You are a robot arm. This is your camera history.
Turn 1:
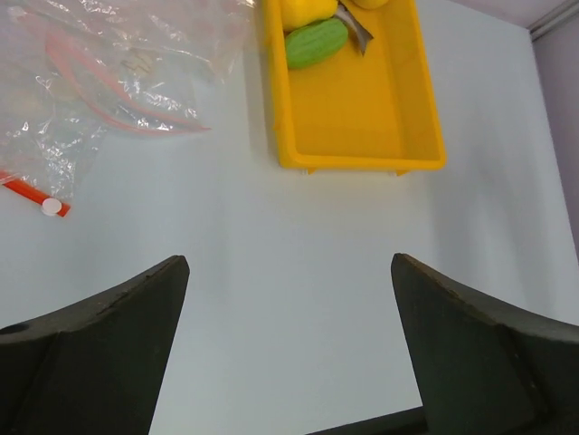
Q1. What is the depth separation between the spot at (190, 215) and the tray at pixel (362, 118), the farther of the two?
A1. 4.6 inches

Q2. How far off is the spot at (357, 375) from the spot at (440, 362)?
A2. 14.5 inches

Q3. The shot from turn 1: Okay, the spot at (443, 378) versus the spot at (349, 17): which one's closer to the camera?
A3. the spot at (443, 378)

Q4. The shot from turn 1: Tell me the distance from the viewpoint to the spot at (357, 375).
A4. 17.0 inches

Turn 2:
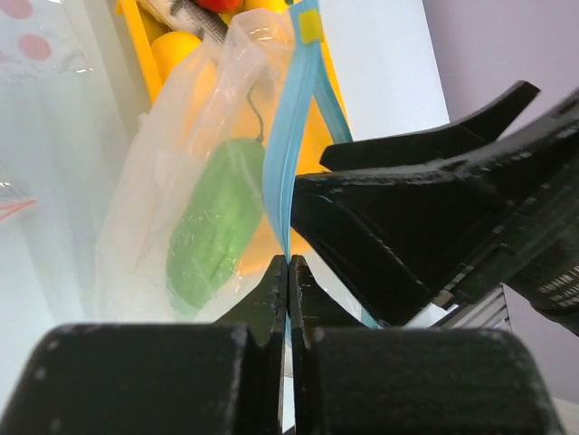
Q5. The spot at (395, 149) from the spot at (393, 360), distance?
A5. 7.4 inches

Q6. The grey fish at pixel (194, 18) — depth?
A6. 15.4 inches

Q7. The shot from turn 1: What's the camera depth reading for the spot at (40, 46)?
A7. 13.8 inches

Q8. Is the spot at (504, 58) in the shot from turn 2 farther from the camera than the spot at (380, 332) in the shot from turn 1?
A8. yep

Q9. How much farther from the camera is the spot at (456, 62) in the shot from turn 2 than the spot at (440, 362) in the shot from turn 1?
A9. 24.0 inches

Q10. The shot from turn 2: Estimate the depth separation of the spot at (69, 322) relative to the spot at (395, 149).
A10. 5.2 inches

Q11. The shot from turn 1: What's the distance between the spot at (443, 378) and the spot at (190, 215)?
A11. 13.2 inches

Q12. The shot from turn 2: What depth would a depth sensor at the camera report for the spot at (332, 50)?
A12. 21.8 inches

